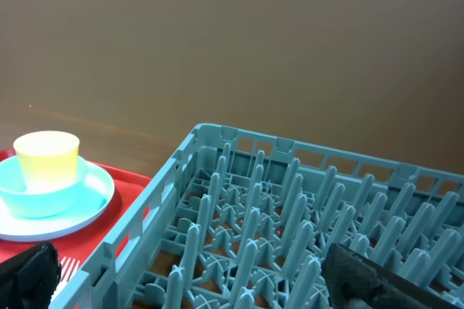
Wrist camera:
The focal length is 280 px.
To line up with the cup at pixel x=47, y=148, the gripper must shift left.
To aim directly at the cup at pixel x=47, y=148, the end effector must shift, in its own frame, down.
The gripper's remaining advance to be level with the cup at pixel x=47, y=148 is 26.1cm.
